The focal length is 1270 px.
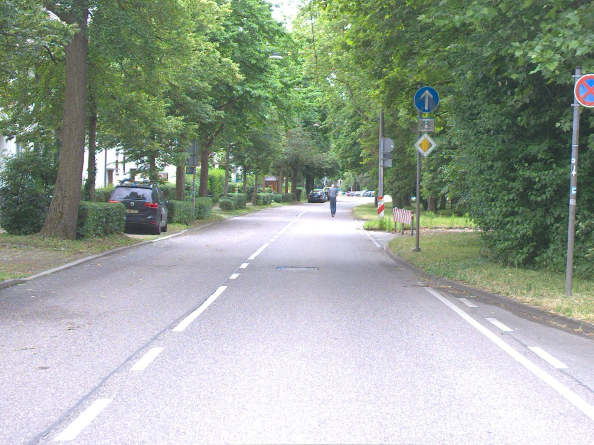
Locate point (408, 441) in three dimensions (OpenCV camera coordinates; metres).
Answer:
(0.70, 1.37, 7.97)

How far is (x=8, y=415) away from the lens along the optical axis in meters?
8.76

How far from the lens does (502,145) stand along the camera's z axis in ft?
71.8

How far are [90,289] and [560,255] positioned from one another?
7.35 metres

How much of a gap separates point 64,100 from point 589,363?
25.6 meters

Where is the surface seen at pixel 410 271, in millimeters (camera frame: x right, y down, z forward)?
(2279, 978, 25499)

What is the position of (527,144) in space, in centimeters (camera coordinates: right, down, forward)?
(387, -129, 2125)

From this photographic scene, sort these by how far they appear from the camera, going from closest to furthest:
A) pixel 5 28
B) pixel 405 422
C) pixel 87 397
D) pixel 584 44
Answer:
pixel 405 422 → pixel 87 397 → pixel 584 44 → pixel 5 28

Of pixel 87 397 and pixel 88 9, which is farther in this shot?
pixel 88 9

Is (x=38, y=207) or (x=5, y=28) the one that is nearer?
(x=5, y=28)

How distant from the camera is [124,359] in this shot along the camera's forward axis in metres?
11.7

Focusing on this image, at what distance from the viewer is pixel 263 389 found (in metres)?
10.0

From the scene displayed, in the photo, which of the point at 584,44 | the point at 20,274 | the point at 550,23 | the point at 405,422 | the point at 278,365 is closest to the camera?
the point at 405,422

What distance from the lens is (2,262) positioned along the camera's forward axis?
24598 mm

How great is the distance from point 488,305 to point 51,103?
16.8 m

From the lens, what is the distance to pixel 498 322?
1549cm

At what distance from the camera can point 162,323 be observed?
49.1 feet

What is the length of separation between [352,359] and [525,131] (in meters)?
9.80

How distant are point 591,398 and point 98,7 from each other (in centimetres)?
2070

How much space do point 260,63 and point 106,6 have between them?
25.2m

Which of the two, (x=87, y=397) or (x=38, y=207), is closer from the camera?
(x=87, y=397)

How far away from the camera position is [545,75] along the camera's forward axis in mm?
20567

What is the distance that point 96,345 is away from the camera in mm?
12693
